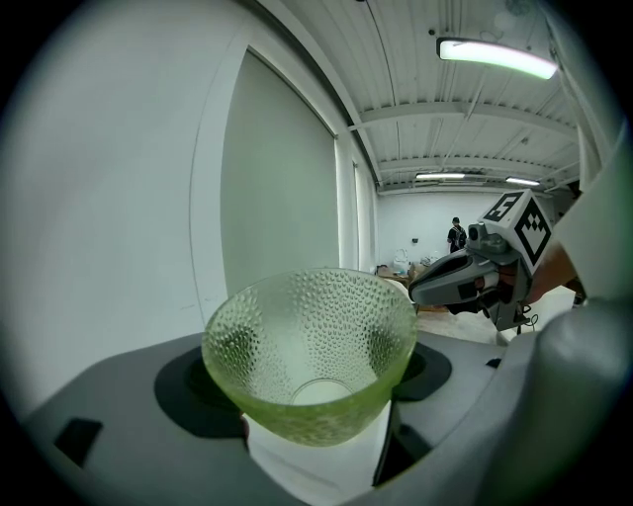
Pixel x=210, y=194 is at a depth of 0.39 metres.
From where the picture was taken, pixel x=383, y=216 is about 4.18 metres away.
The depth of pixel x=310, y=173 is 1.22 metres.
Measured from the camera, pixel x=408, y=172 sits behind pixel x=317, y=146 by 1.87 metres.
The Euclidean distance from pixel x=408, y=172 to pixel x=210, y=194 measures 4.38 metres.
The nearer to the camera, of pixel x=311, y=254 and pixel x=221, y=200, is pixel x=221, y=200.
